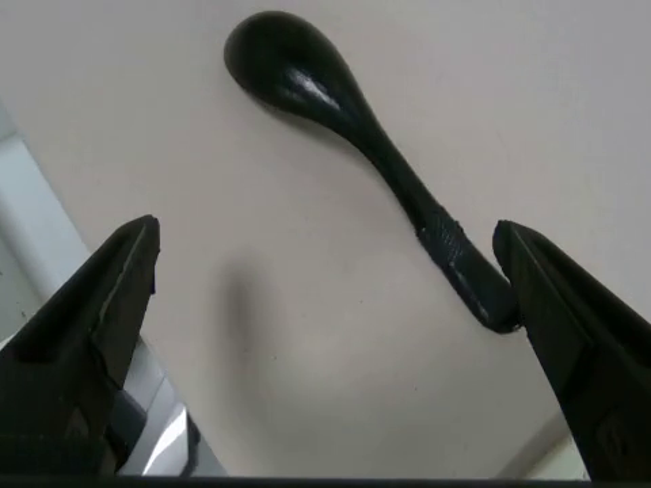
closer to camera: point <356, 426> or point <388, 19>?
point <356, 426>
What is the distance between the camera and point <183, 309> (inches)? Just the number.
6.0
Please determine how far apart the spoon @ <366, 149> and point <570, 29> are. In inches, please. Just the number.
4.5
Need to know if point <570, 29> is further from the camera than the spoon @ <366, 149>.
Yep
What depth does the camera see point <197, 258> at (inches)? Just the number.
6.1
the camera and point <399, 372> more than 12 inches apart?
Nope
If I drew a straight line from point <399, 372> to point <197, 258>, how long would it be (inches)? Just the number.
3.2
